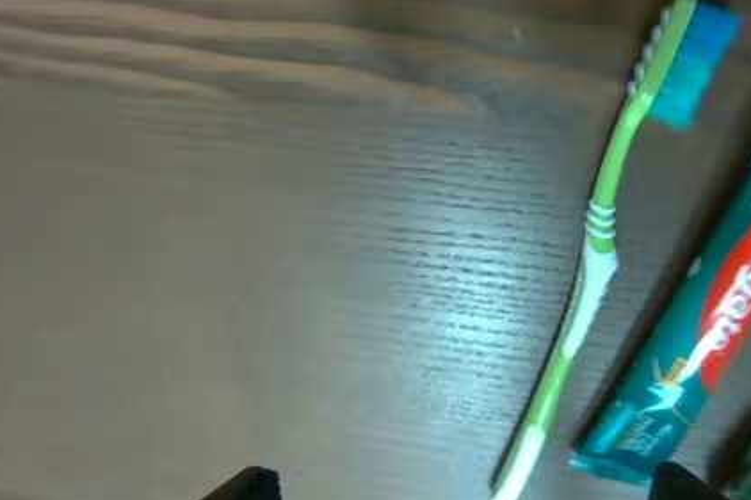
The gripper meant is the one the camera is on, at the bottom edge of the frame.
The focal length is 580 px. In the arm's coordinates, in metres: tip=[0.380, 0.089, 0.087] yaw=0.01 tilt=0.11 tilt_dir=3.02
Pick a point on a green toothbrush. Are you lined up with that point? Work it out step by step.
Green toothbrush: pixel (691, 38)
Spot straight below the gripper: (479, 263)
Error right in the image ≈ 0.051 m
Error up in the image ≈ 0.067 m
Image right, in the arm's axes = (cos(yaw), sin(yaw)) = (cos(0.01), sin(0.01)) = (1.000, 0.010)
Image up, in the arm's axes = (-sin(yaw), cos(yaw)) = (-0.010, 1.000)
Move = error right × image right + error up × image up = 0.051 × (1.000, 0.010) + 0.067 × (-0.010, 1.000) = (0.050, 0.068) m
Goal = tip + move = (0.380, 0.089) + (0.050, 0.068) = (0.430, 0.157) m
Length of the move = √(0.050² + 0.068²) = 0.084 m
Lined up (within 0.02 m)? 0.084 ≥ 0.02, so no
